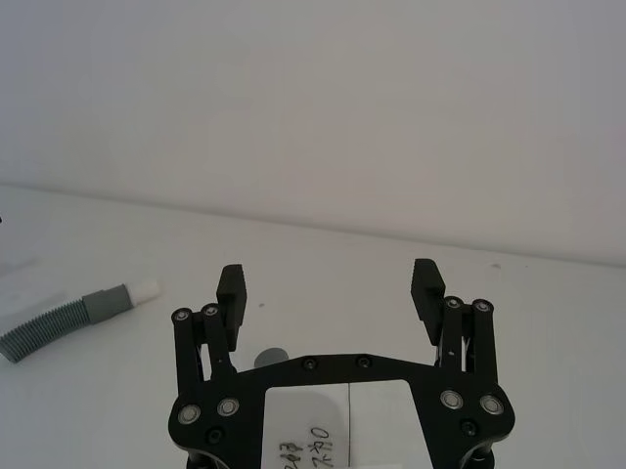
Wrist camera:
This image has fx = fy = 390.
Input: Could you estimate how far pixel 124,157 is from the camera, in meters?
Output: 0.482 m from the camera.
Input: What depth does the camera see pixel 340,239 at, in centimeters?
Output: Around 46.0 cm.
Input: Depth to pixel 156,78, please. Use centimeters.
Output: Roughly 41.8 cm from the viewpoint.
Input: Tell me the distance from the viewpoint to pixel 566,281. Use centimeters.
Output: 41.2 cm or so.
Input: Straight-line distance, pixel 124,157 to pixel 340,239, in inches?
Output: About 11.4 in.
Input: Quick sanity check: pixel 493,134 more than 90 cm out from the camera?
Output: Nope.
